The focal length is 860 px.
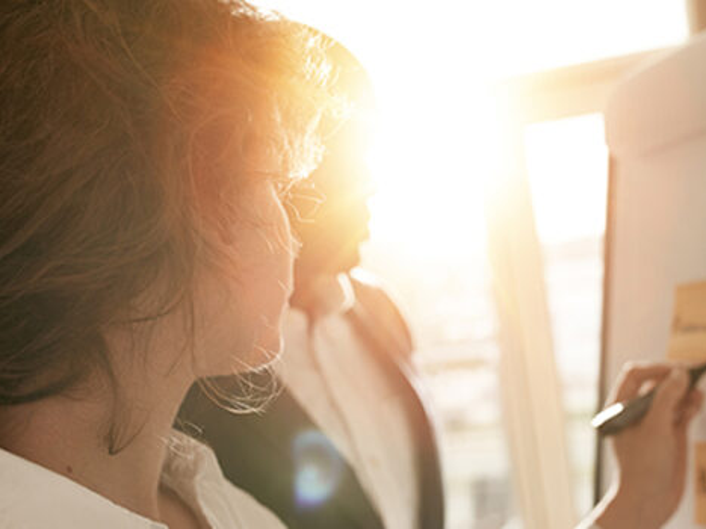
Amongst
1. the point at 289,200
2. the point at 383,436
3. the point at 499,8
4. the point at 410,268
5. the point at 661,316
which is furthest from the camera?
the point at 410,268

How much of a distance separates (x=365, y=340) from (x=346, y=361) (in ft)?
0.19

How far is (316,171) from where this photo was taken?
1155mm

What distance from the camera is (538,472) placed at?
270 cm

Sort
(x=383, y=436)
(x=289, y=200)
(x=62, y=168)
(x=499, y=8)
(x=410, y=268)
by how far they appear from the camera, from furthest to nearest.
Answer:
(x=410, y=268) > (x=499, y=8) > (x=383, y=436) > (x=289, y=200) > (x=62, y=168)

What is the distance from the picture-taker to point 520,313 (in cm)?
268

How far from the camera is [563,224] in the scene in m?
2.71

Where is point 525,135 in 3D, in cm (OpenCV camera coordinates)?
(53, -40, 264)

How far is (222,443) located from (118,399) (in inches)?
23.1

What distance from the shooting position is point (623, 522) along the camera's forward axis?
3.25ft

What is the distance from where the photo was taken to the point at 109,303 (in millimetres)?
624

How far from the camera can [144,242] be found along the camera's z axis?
2.03ft

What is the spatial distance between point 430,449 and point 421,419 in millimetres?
58

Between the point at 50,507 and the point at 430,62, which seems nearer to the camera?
the point at 50,507

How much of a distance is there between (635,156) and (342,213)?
405 mm

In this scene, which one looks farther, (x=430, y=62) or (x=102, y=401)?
(x=430, y=62)

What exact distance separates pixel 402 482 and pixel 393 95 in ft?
4.13

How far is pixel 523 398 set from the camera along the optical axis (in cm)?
270

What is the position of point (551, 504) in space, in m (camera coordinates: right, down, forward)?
(0.61, 0.74, 2.68)

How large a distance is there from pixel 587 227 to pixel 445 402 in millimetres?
774

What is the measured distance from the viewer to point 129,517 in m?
0.62

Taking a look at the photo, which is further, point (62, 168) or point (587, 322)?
point (587, 322)

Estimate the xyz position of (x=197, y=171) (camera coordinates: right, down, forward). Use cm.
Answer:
(-12, -7, 66)
